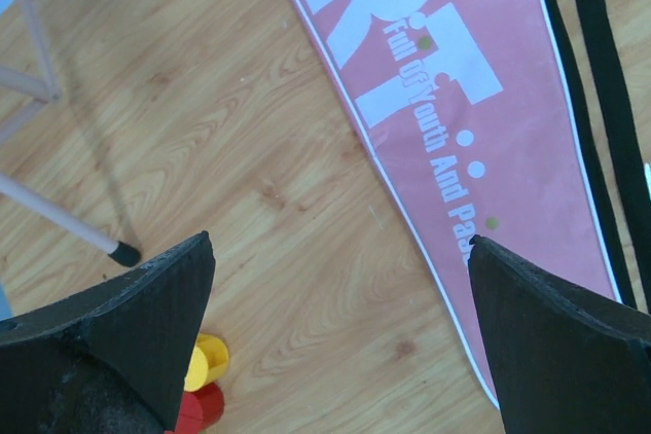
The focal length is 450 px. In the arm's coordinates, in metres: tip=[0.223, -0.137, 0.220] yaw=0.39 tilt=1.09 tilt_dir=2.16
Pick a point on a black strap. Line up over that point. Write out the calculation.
Black strap: at (644, 228)
Where the gripper would land: (429, 257)
Error right in the picture ≈ 0.141 m
Error up in the picture ≈ 0.020 m
Picture right, in the arm's axes = (cos(yaw), sin(yaw)) = (cos(0.39), sin(0.39)) = (0.925, 0.380)
Picture up, in the arm's axes = (-sin(yaw), cos(yaw)) = (-0.380, 0.925)
Move = error right * picture right + error up * picture up = 0.141 * (0.925, 0.380) + 0.020 * (-0.380, 0.925) = (0.123, 0.072) m
Target = tip + move = (0.223, -0.137) + (0.123, 0.072) = (0.346, -0.065) m
Length of the move = sqrt(0.123^2 + 0.072^2) = 0.143 m
Lined up already (within 0.02 m)? 0.143 >= 0.02, so no
